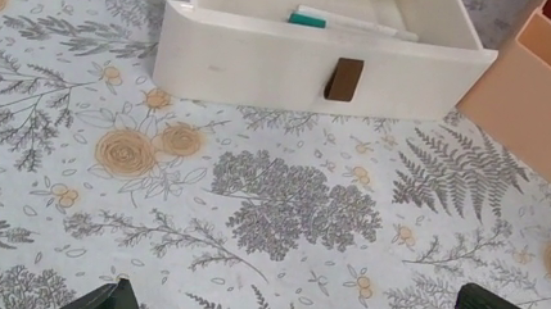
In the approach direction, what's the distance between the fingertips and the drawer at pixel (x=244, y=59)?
around 255 mm
